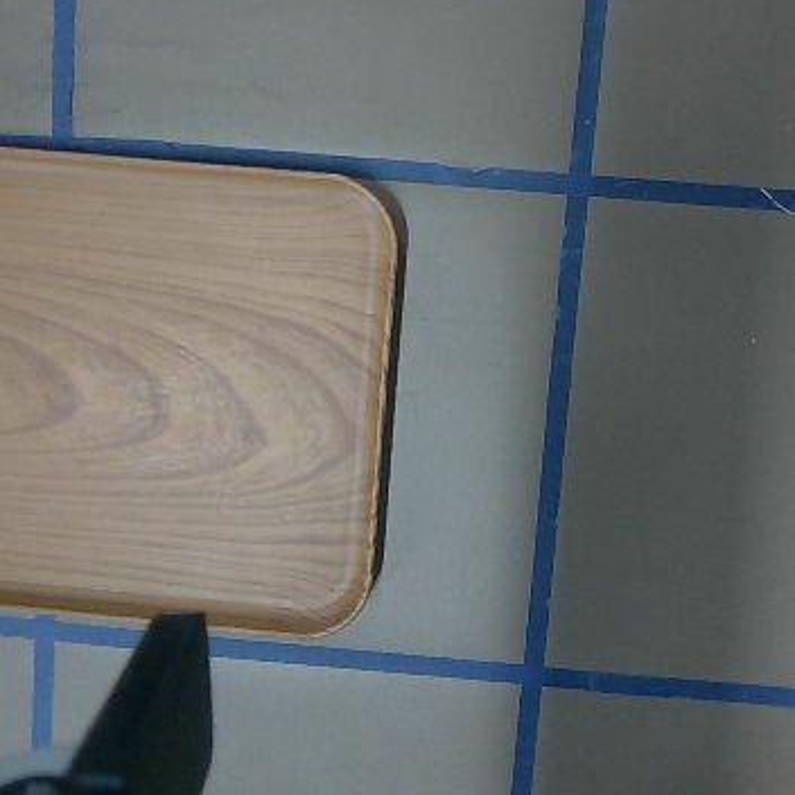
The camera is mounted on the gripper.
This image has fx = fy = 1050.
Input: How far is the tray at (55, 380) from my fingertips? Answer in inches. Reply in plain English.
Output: My estimate: 15.6 in.
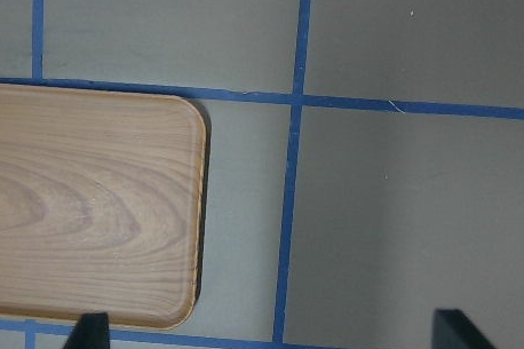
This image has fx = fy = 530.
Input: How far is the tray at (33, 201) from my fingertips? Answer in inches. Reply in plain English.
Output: My estimate: 15.7 in.
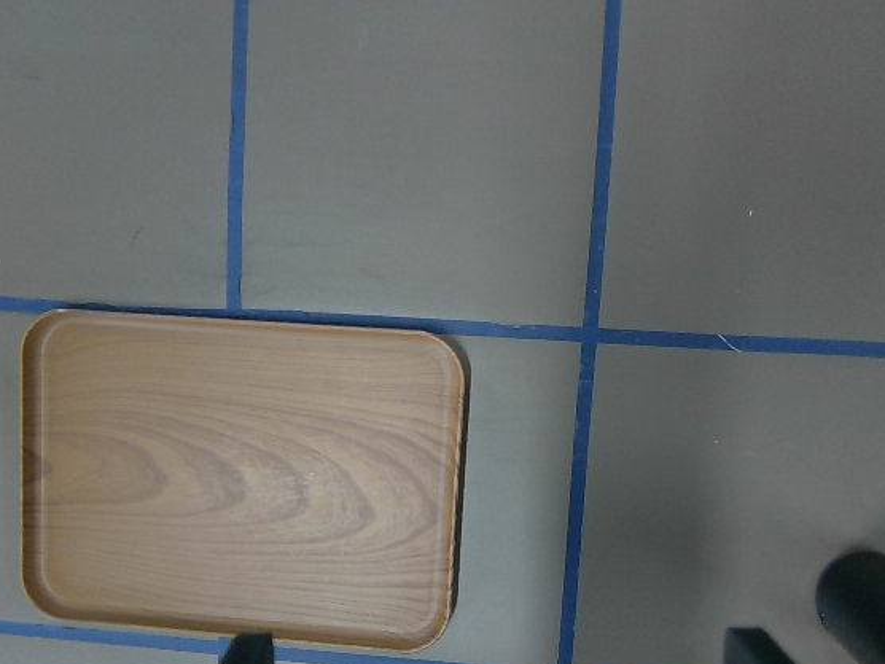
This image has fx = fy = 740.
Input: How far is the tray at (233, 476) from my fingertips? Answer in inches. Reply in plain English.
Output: My estimate: 15.4 in.
